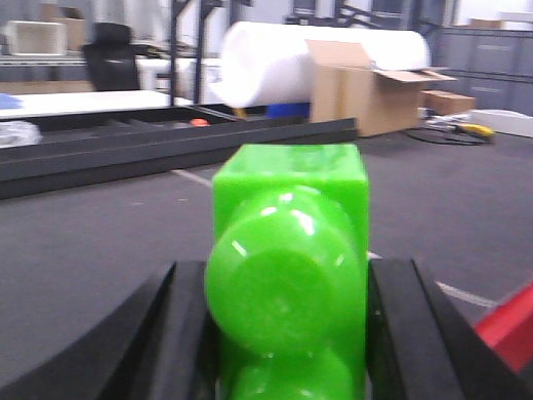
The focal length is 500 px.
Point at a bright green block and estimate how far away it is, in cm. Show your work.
Position in the image: (286, 276)
Edges: (206, 279), (366, 282)
Size in pixels = √((366 − 206)² + (282 − 279)²) = 160 px
Real size ≈ 3.1 cm
Depth = focal length × real size / size in pixels = 500 × 3.1 / 160 = 9.7 cm
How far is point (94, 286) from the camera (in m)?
0.760
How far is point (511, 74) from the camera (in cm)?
236.1
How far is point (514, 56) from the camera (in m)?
2.348
